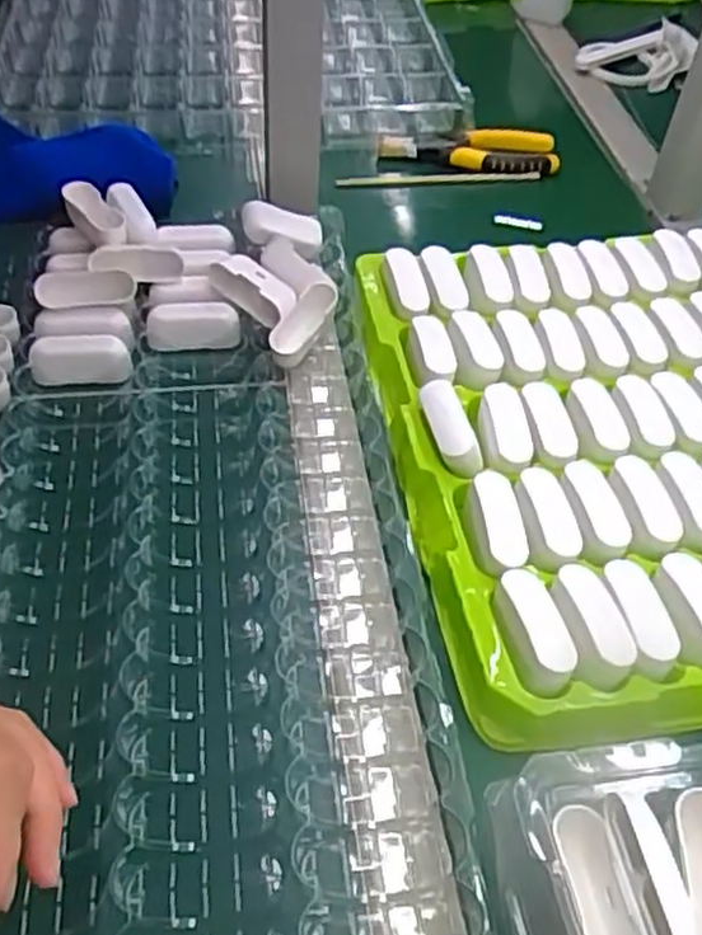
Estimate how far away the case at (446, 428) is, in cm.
52.9
